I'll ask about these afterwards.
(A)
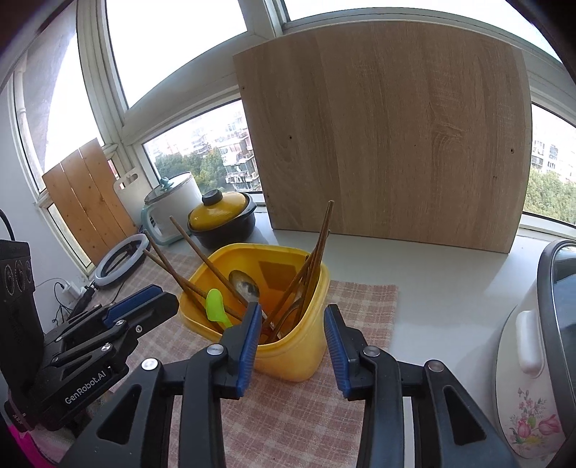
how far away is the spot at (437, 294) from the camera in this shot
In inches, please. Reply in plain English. 11.5in, roughly.
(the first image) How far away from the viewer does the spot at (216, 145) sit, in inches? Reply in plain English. 23.4in from the camera.
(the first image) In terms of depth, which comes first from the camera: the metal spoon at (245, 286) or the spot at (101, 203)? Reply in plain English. Going with the metal spoon at (245, 286).
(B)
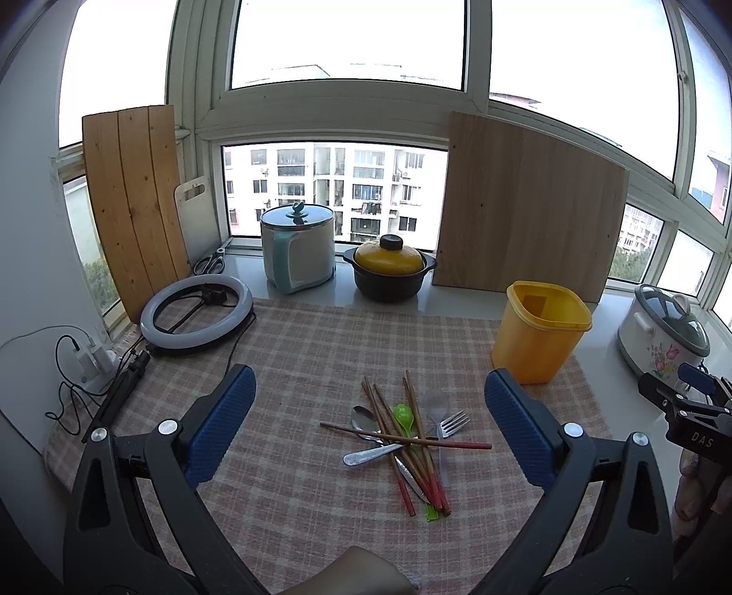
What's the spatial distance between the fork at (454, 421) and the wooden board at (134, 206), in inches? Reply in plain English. I get 27.5in.
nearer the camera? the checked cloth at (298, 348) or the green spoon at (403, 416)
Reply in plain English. The green spoon, I think.
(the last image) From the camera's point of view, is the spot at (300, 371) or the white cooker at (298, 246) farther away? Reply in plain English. The white cooker at (298, 246).
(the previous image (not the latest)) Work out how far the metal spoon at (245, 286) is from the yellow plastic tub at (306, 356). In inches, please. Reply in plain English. I get 4.7in.
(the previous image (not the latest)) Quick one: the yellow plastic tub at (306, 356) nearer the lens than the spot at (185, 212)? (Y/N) Y
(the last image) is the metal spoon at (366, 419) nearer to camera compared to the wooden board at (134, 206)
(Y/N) Y
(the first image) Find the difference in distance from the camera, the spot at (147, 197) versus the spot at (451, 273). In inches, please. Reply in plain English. By about 9.6in.
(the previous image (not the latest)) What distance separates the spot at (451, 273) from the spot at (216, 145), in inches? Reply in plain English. Close to 26.8in.
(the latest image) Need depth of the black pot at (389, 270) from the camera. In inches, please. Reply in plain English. 21.8in or so.
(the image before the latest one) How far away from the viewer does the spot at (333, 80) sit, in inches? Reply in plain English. The depth is 11.0in.
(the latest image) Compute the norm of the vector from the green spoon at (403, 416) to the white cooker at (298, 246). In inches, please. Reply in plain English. About 14.7in.
